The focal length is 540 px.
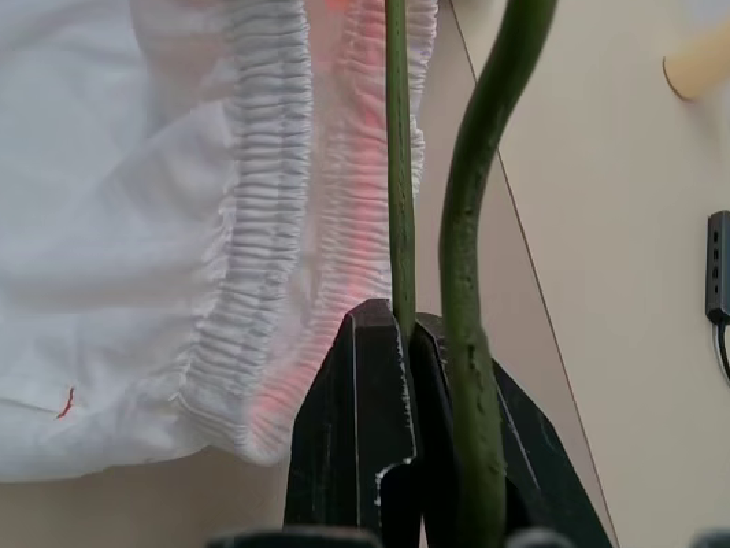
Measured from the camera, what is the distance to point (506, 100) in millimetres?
56

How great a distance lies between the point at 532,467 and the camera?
0.197 feet

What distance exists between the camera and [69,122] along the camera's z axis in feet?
0.577

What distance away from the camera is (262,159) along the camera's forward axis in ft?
0.391

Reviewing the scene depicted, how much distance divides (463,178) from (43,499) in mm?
138

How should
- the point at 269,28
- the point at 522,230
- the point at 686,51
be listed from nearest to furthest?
the point at 269,28
the point at 522,230
the point at 686,51

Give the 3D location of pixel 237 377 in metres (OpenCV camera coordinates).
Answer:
(-0.028, 0.023, 0.118)

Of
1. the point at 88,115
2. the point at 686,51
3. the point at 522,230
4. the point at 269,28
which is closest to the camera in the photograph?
the point at 269,28

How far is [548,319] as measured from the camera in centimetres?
30.9

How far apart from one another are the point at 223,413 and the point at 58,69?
142 mm

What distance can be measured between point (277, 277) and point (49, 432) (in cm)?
7.1

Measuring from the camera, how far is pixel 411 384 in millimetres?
65

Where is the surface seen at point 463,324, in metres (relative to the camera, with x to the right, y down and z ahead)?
(0.011, 0.006, 0.062)

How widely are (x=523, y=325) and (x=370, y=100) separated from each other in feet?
0.612

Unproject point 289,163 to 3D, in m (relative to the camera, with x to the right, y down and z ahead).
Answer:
(-0.016, -0.024, 0.118)

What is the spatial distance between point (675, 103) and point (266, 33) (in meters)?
0.533

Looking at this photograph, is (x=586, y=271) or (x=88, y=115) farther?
(x=586, y=271)

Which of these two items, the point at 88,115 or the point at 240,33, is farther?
the point at 88,115

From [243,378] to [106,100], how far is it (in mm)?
118

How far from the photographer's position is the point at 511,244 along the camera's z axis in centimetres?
30.9

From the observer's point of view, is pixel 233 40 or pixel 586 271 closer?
pixel 233 40

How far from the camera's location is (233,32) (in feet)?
0.378

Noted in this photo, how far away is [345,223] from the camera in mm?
141
